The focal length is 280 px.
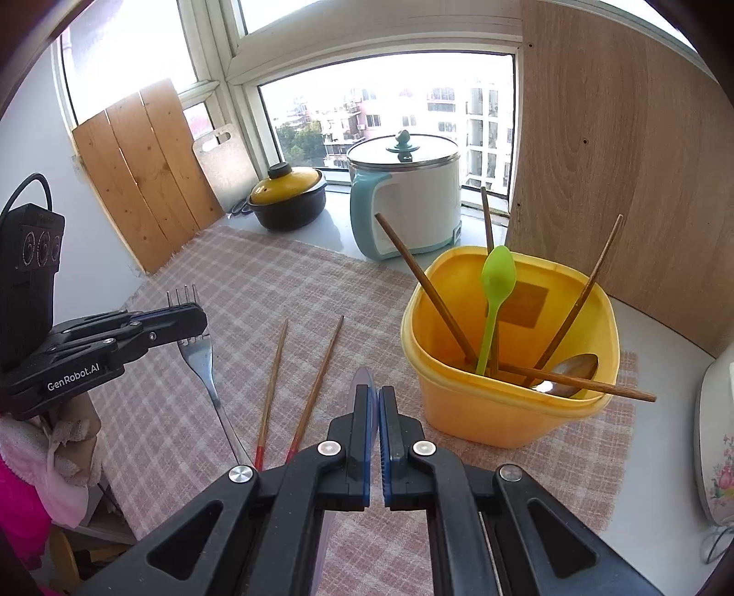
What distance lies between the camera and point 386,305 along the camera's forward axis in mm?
366

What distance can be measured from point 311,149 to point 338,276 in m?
0.461

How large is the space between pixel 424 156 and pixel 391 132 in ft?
0.823

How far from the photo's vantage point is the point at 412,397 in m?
0.281

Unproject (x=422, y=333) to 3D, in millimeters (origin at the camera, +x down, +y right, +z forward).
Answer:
(11, 36, 192)

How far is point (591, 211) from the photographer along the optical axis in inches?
10.76

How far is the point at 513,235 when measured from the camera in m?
0.377

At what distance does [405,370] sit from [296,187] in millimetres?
389

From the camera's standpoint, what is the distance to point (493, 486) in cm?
6.3

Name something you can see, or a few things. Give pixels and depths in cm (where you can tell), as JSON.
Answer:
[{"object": "metal spoon", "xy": [574, 370]}, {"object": "clear plastic spoon", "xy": [363, 378]}, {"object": "flowered cooker", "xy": [716, 440]}, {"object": "yellow utensil tub", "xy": [505, 404], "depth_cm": 13.2}, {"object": "green spoon", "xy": [496, 294], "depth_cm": 18.3}]

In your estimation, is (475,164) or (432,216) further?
(475,164)

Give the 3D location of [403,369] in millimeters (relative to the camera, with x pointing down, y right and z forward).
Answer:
(55, 38, 304)

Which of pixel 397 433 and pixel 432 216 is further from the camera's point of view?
pixel 432 216

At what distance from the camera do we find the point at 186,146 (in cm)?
48.4

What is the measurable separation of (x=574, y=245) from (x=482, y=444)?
1.004 feet

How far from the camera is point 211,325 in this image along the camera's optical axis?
0.394 metres

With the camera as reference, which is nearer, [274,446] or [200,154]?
[274,446]

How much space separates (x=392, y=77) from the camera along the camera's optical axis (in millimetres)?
396
